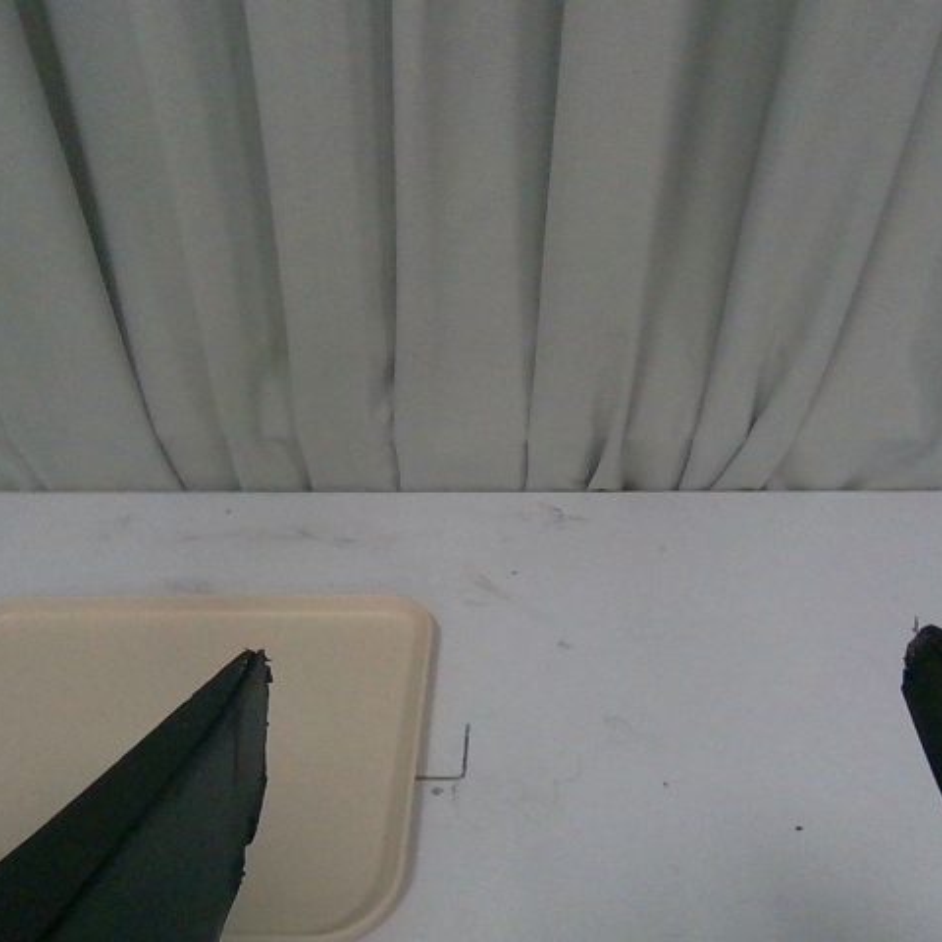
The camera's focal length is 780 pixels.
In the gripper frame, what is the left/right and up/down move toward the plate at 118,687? left by 22.6 cm, down by 26.2 cm
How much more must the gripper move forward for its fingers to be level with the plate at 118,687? 25.5 cm
